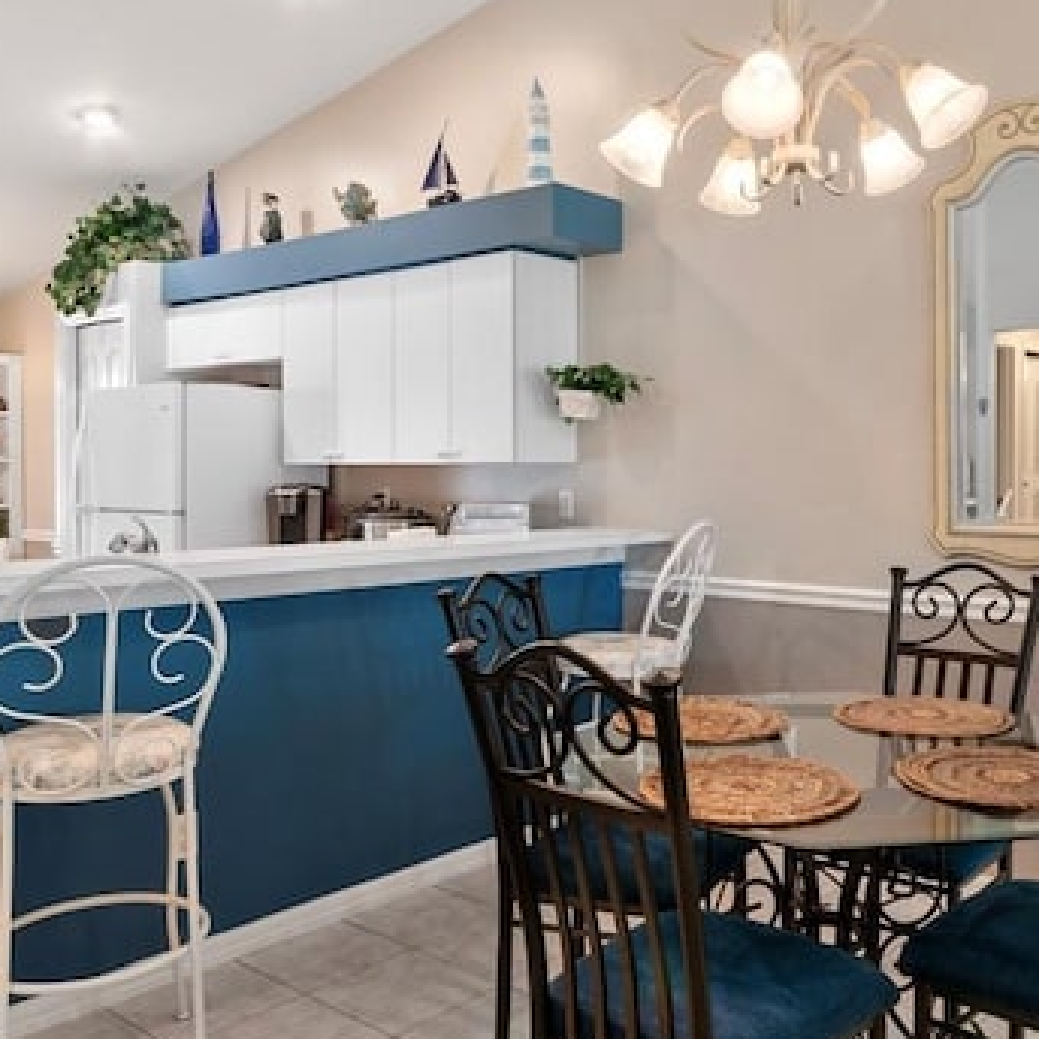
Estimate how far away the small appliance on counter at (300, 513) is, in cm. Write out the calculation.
Edge pixels: (266, 513), (325, 513)
Actual size ≈ 26.1 cm
Size in pixels = 325 - 266 = 59 px
Focal length ≈ 1140 px
Distance from the camera = focal length * actual size / size in pixels = 1140 * 26.1 / 59 = 504.3 cm
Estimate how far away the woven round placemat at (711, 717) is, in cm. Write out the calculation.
Edge pixels: (636, 720), (786, 720)
Actual size ≈ 32.1 cm
Size in pixels = 786 - 636 = 150 px
Distance from the camera = focal length * actual size / size in pixels = 1140 * 32.1 / 150 = 244.0 cm
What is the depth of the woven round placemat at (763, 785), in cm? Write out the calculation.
Edge pixels: (640, 789), (859, 789)
Actual size ≈ 37.4 cm
Size in pixels = 859 - 640 = 219 px
Distance from the camera = focal length * actual size / size in pixels = 1140 * 37.4 / 219 = 194.7 cm
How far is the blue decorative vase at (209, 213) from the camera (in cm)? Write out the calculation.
Edge pixels: (208, 172), (212, 254)
Actual size ≈ 38.8 cm
Size in pixels = sqrt((212 - 208)^2 + (254 - 172)^2) = 82 px
Distance from the camera = focal length * actual size / size in pixels = 1140 * 38.8 / 82 = 539.4 cm
